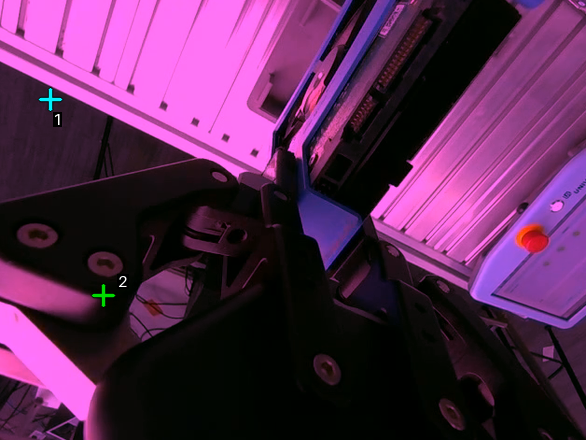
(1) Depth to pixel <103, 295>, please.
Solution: About 6.4 centimeters.
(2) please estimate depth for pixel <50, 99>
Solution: Close to 121.6 centimeters.
